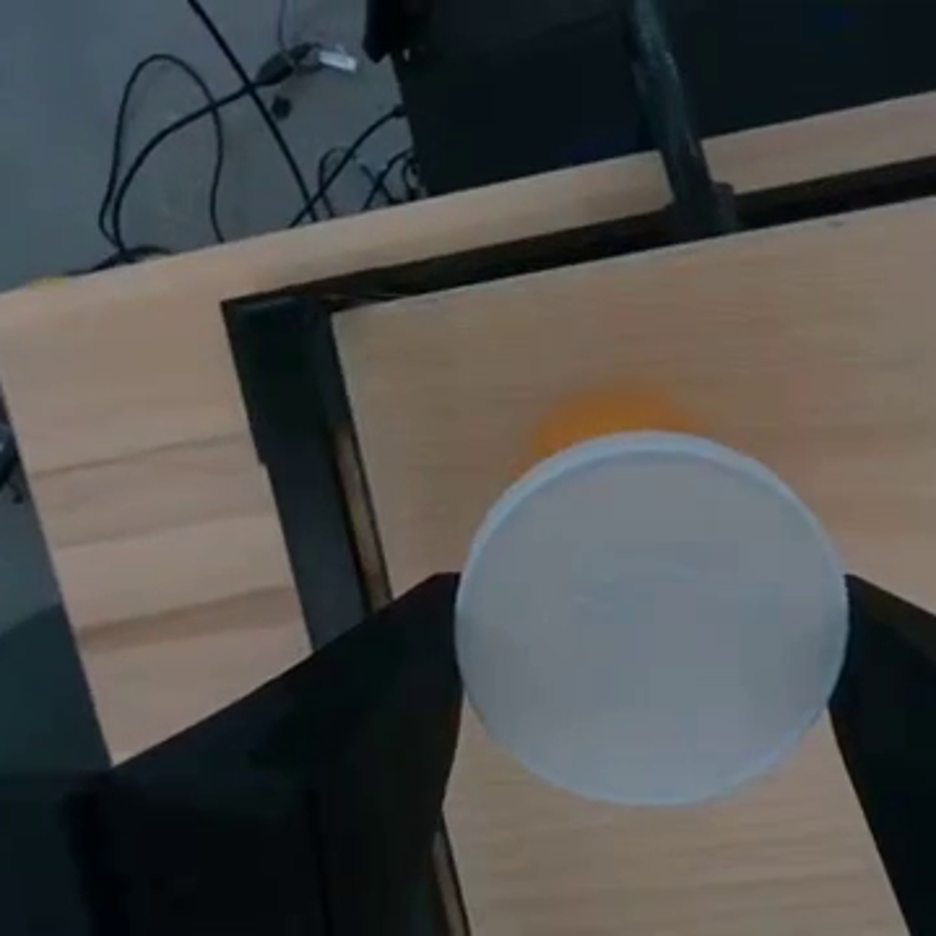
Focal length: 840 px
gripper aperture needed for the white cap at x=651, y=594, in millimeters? Around 45 millimeters across.
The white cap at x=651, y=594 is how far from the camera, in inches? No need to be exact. The white cap at x=651, y=594 sits about 4 inches away.
